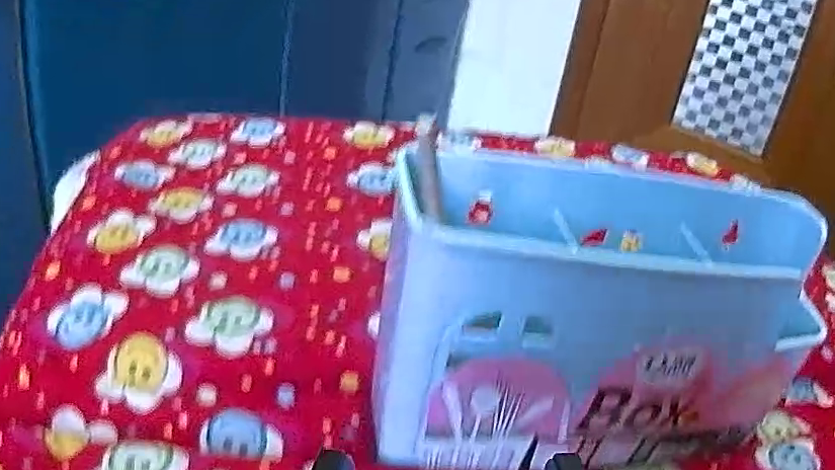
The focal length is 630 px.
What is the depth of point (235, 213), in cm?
36.2
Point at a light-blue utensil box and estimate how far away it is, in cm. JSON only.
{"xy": [600, 310], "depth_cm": 19.9}
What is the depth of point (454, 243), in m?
0.180
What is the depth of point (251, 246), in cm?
33.5
